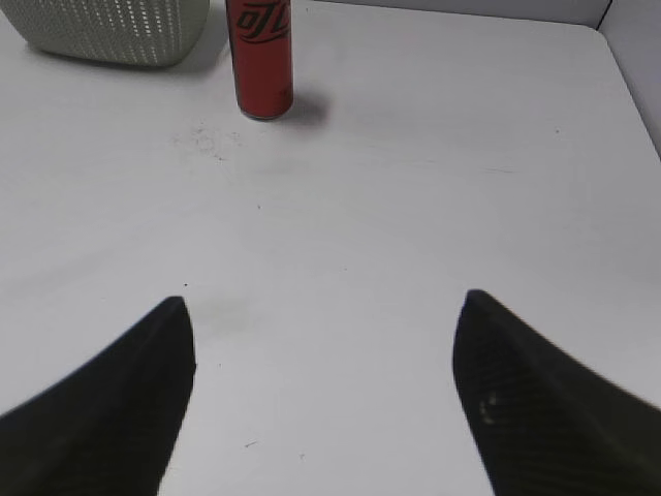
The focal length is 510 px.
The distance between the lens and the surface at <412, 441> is 12.1 inches.
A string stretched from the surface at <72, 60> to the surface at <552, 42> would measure 21.0 inches.
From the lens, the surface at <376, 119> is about 19.6 inches away.
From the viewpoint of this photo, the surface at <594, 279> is 15.2 inches away.
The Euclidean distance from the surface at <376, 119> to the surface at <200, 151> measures 6.7 inches.
